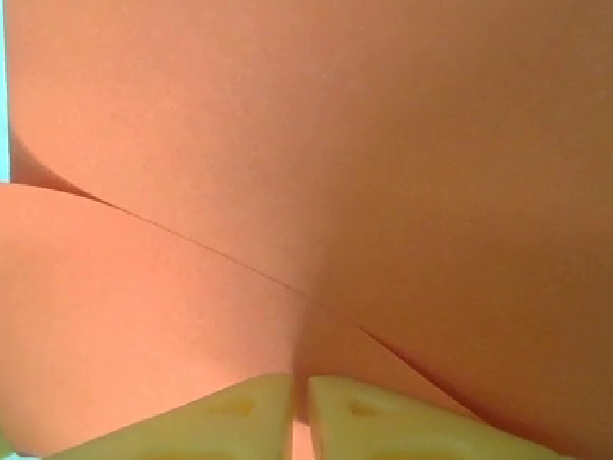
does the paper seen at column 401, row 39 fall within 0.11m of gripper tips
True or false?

True.

